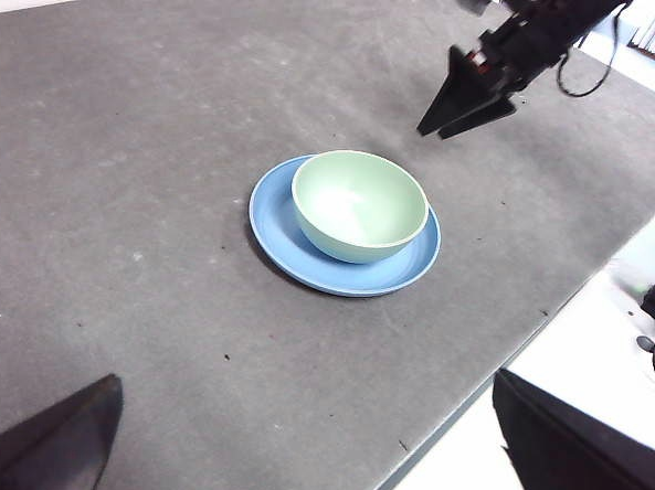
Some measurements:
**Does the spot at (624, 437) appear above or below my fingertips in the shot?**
In the shot, the spot at (624, 437) is below the fingertips.

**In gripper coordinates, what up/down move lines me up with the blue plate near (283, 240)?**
Move 3.2 inches down.

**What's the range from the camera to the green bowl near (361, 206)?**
21.7 inches from the camera.

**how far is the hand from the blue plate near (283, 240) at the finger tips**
approx 15.3 inches

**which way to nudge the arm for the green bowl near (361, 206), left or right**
Pretty sure it's right.

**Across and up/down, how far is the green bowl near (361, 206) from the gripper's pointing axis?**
Move 2.2 inches right and 2.4 inches down.

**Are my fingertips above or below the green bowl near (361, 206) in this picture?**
In the picture, the fingertips are below the green bowl near (361, 206).

